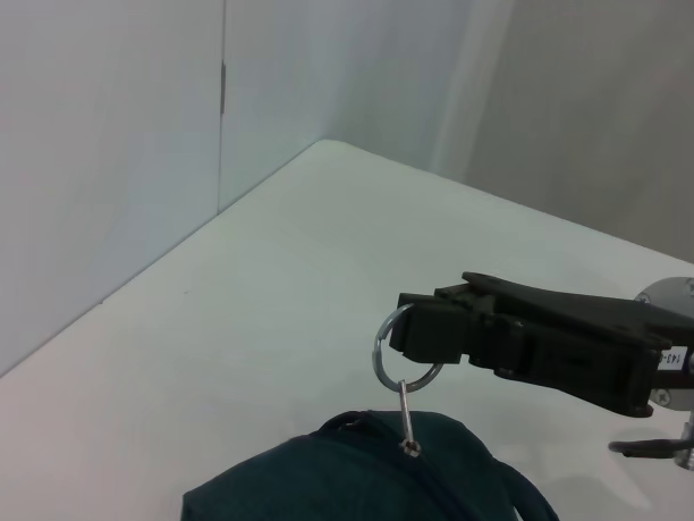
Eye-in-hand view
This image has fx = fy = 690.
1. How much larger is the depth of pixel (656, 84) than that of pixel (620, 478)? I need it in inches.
32 inches
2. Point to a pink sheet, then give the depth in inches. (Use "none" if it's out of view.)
none
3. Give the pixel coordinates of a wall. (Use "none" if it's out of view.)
(98, 157)
